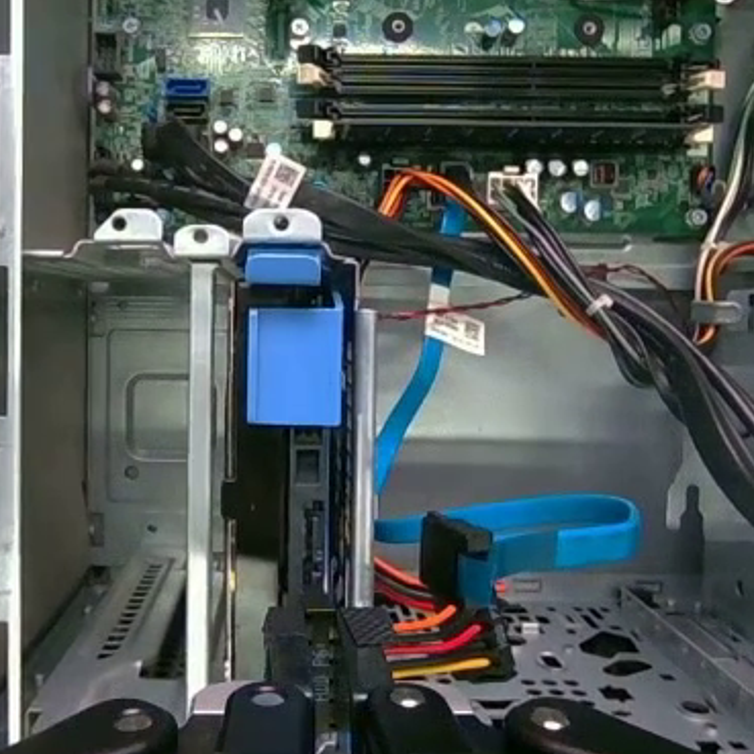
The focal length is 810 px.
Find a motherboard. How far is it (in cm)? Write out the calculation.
Position in the image: (350, 5)
Endpoints: (97, 28), (716, 36)
Apparent size = √((716 − 97)² + (36 − 28)²) = 619 px
Actual size ≈ 24.4 cm
Depth = focal length × actual size / apparent size = 810 × 24.4 / 619 = 31.9 cm
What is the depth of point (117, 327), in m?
0.339
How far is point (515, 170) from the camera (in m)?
0.300
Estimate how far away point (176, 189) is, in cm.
26.9
